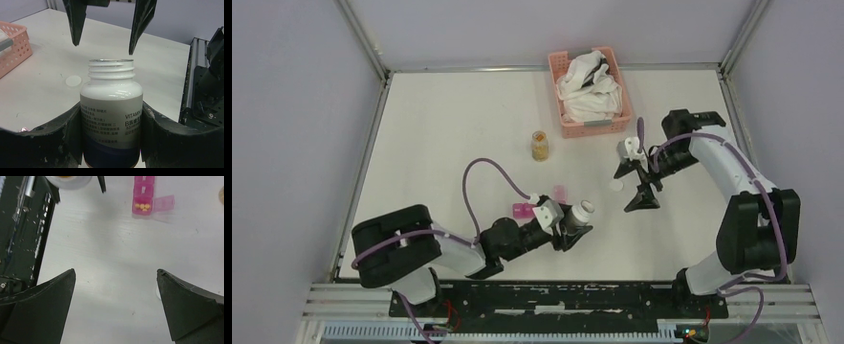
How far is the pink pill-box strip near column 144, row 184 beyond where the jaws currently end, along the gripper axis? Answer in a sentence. That'd be 20.5 cm.
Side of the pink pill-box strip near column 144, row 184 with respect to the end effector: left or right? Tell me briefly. From what I can see, right.
